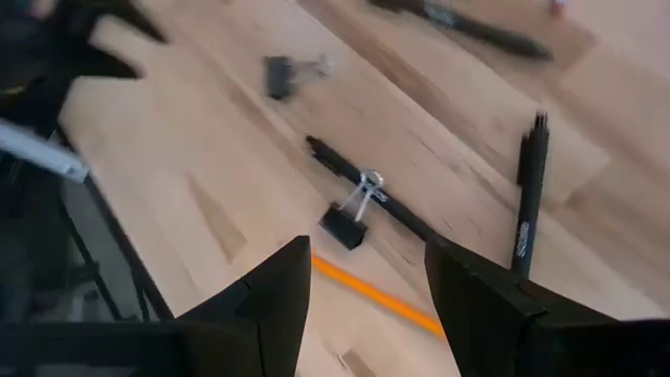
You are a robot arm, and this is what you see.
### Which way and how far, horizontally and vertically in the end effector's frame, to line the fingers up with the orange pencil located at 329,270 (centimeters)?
2.0 cm left, then 9.2 cm down

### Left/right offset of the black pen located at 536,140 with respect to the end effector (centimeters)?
9.9 cm right

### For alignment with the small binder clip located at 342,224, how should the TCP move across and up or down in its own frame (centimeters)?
1.0 cm left, then 5.2 cm down

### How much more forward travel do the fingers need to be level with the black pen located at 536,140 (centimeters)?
9.3 cm

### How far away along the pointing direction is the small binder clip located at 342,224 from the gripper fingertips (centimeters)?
12.1 cm

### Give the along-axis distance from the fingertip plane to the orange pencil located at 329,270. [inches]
4.9 in

